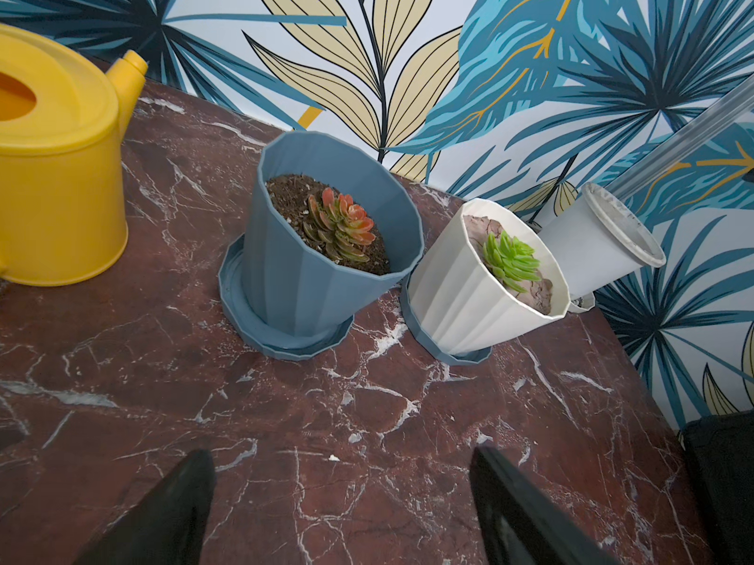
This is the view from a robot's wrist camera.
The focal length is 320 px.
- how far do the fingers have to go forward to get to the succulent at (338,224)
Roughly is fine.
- Still 0.17 m.
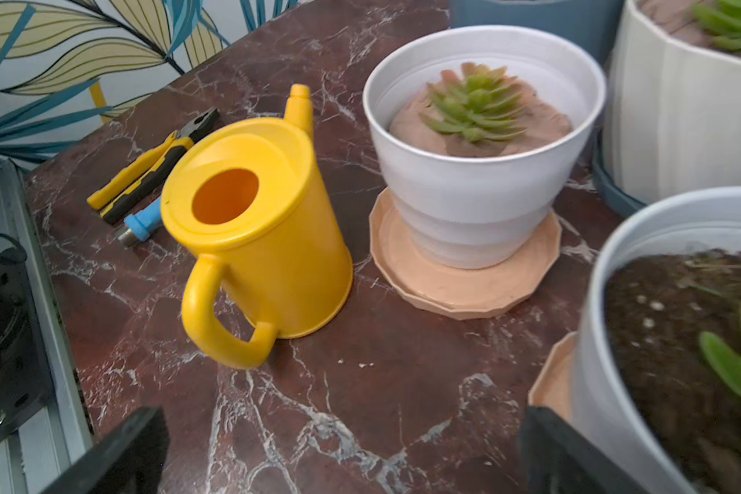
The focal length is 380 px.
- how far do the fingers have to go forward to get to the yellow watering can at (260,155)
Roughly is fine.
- Still 0.15 m.
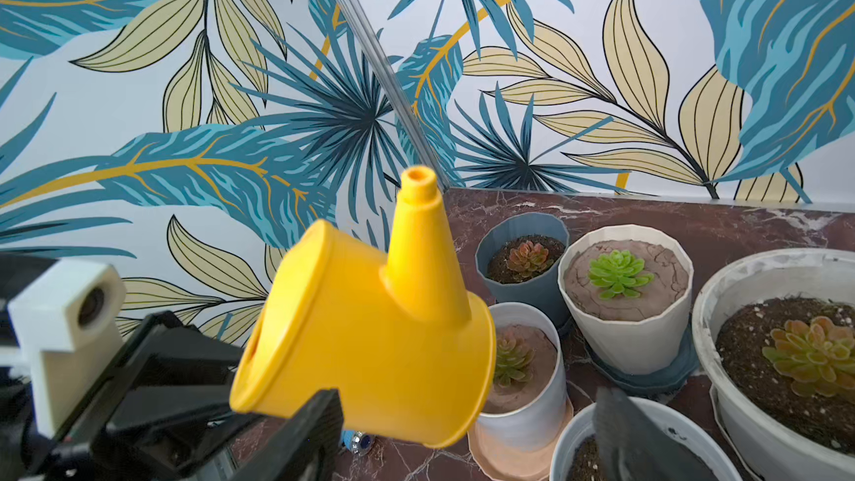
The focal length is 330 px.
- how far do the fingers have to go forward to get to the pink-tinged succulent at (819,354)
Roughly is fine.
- Still 0.12 m.
